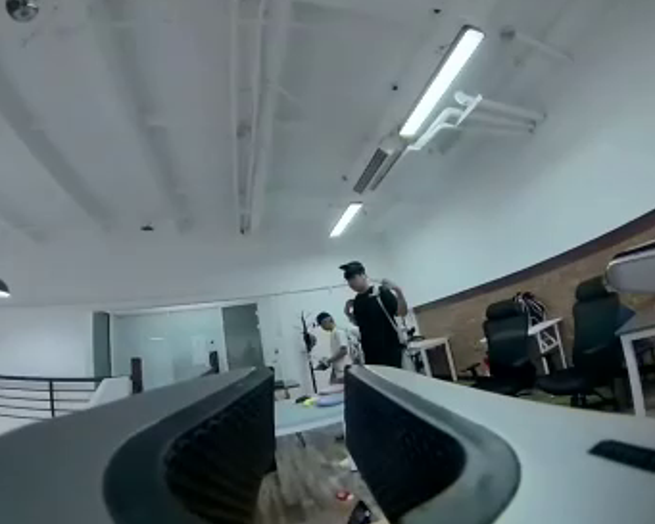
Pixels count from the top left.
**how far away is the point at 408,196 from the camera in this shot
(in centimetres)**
Roughly 434.8 cm from the viewpoint.

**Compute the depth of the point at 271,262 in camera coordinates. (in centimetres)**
I'd estimate 511.3 cm.

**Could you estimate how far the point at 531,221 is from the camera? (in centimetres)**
About 279.1 cm.

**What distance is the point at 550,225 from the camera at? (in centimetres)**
Somewhere near 258.0 cm.

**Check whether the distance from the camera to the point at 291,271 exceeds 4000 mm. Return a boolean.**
True

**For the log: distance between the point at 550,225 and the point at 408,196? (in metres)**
Close to 2.162 m.

